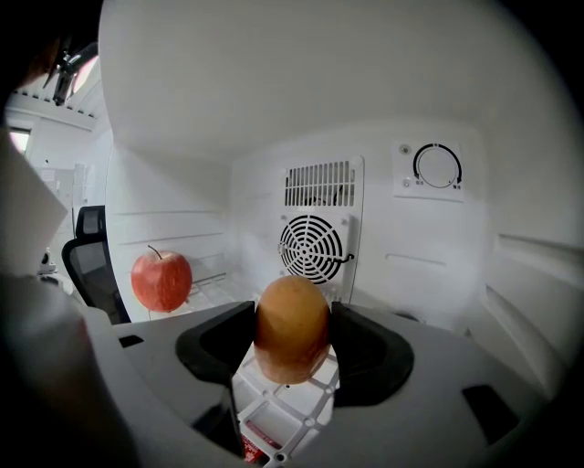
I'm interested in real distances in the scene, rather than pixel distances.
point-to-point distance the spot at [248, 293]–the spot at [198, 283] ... 3.8 inches
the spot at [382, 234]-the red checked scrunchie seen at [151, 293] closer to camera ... no red checked scrunchie in this image
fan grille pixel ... [314, 249]
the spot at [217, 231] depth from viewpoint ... 9.2 inches
